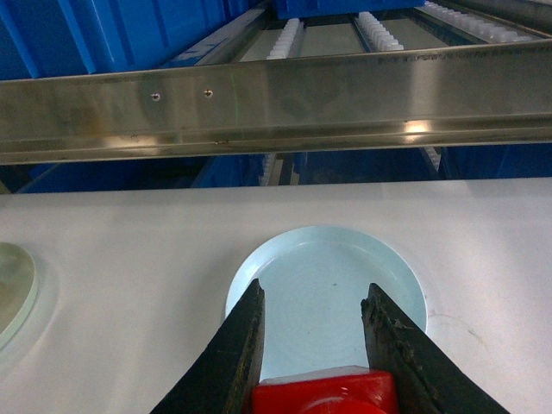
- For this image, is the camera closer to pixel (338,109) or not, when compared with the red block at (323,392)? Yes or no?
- No.
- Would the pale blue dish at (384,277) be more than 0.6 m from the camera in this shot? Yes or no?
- No.
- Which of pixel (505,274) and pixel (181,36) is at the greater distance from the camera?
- Pixel (181,36) sits farther back.
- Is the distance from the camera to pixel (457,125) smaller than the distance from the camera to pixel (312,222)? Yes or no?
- Yes.
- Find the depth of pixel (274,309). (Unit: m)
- The camera is 0.343 m from pixel (274,309).
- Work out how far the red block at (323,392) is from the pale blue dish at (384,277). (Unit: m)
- The distance is about 0.304 m.
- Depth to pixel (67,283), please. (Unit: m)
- Roughly 0.393 m.
